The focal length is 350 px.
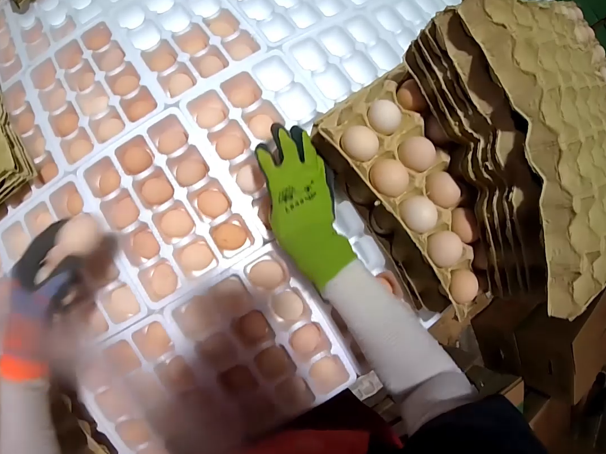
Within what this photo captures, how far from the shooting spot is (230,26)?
0.50 meters

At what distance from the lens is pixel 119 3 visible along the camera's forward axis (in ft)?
1.49

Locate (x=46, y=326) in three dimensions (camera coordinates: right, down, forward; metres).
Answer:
(-0.241, 0.102, 0.257)

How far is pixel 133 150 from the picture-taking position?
0.46m

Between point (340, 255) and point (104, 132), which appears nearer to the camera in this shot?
point (340, 255)

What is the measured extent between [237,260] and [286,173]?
14.0cm

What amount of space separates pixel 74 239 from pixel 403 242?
0.38 m

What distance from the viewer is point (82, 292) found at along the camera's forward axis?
418 millimetres

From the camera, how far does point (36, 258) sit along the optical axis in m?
0.28

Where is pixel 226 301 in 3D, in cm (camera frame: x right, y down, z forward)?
(-10.6, 10.8, 48.0)

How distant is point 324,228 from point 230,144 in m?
0.21

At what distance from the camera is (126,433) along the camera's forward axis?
402mm

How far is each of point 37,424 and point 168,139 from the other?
415 mm

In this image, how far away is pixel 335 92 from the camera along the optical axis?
50.0 centimetres

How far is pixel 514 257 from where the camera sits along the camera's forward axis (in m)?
0.30

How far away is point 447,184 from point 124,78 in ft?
1.61

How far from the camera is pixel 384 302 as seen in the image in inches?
14.66

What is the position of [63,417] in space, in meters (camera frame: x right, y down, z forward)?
(-0.319, 0.283, 0.351)

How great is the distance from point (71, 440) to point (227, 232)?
0.40 metres

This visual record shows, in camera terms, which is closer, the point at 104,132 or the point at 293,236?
the point at 293,236
